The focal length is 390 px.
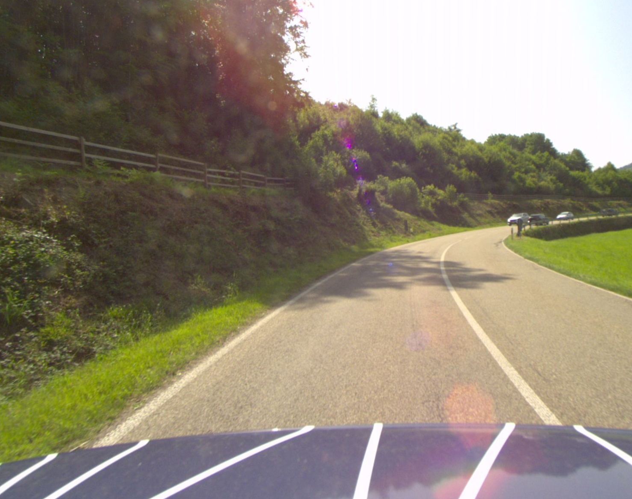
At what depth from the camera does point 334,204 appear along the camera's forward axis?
28405 millimetres

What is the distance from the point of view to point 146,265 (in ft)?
31.2

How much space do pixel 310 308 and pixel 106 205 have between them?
5768 mm

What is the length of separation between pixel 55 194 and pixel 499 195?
67913mm

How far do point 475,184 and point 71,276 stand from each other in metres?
69.2

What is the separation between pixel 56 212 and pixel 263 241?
7.05 m

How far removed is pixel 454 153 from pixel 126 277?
2880 inches

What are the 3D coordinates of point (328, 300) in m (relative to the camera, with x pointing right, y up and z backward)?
(0.37, -1.14, -8.93)

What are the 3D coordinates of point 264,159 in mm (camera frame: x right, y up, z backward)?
(-3981, 7616, -33579)

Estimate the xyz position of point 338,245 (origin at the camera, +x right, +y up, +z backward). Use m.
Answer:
(1.41, 0.23, -21.43)

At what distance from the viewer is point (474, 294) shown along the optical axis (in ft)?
27.3

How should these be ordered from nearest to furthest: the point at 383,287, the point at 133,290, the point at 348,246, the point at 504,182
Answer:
1. the point at 133,290
2. the point at 383,287
3. the point at 348,246
4. the point at 504,182

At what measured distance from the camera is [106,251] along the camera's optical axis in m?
9.14

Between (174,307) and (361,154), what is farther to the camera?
(361,154)

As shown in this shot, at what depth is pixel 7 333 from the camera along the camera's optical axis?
21.3 feet

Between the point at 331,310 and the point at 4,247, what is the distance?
18.1 feet

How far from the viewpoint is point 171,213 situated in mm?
12019

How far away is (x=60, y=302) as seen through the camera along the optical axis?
7.38m

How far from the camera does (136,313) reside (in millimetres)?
7999

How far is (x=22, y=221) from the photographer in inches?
317

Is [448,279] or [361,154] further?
[361,154]

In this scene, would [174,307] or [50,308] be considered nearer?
[50,308]

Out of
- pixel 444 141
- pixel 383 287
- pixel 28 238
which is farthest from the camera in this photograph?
pixel 444 141
